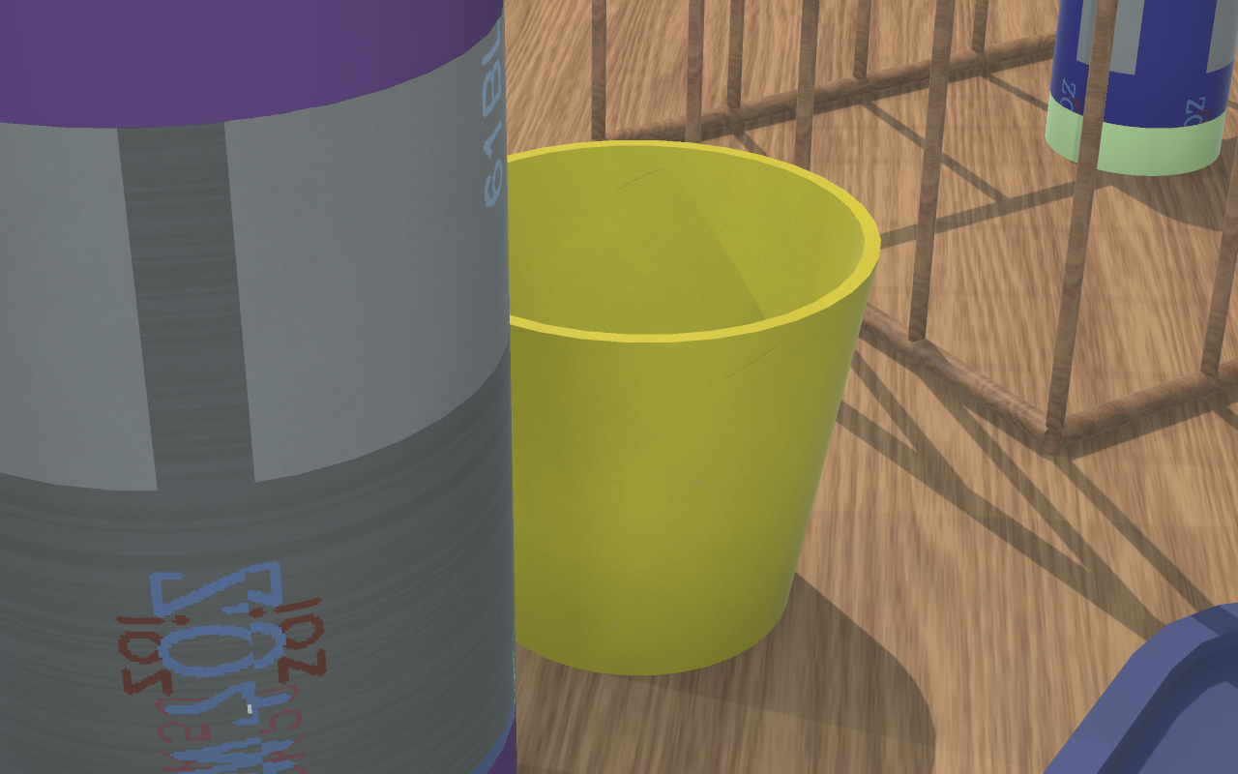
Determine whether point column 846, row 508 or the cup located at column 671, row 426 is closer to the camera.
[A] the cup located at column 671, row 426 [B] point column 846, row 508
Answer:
[A]
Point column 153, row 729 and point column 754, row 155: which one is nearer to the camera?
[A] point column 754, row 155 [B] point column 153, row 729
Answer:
[B]
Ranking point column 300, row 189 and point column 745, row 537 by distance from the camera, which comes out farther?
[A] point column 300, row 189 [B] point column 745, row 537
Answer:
[B]
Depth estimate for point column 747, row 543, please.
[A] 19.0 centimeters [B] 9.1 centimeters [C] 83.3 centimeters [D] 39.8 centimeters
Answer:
[D]
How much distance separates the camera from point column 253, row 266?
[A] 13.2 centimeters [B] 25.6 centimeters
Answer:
[B]
